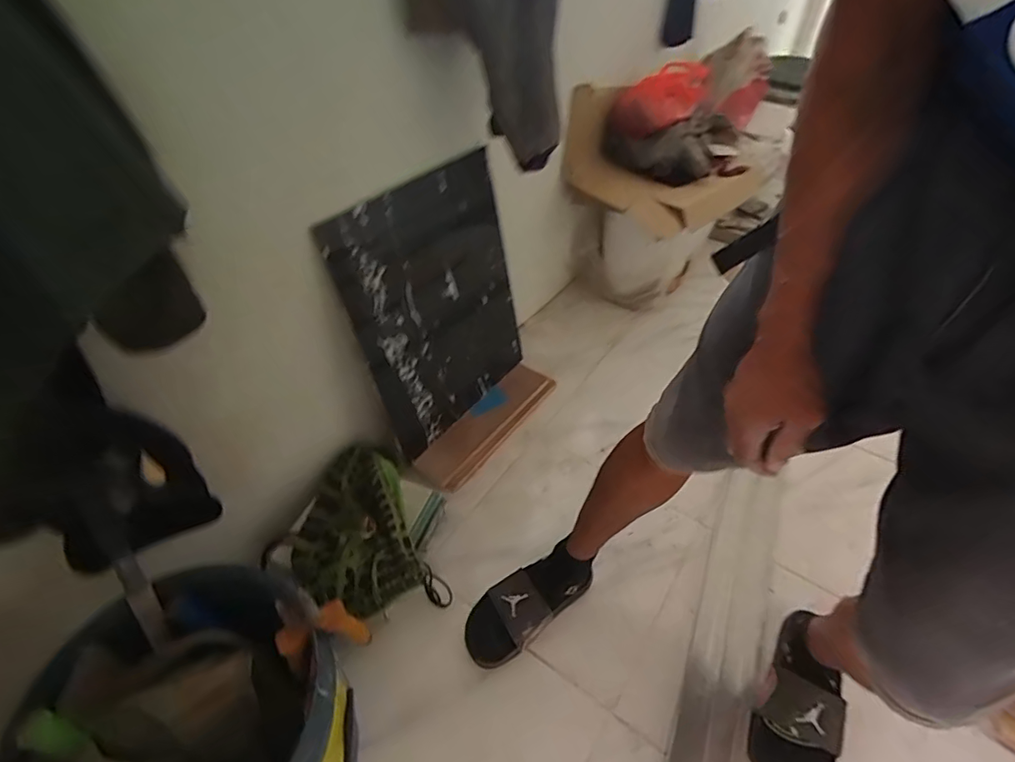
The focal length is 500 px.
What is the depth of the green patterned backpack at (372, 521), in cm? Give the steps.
Opposite edges: (370, 443), (370, 617)
Real size ≈ 32.7 cm
Size in pixels = 617 - 443 = 174 px
Depth = focal length · real size / size in pixels = 500 · 32.7 / 174 = 94.0 cm
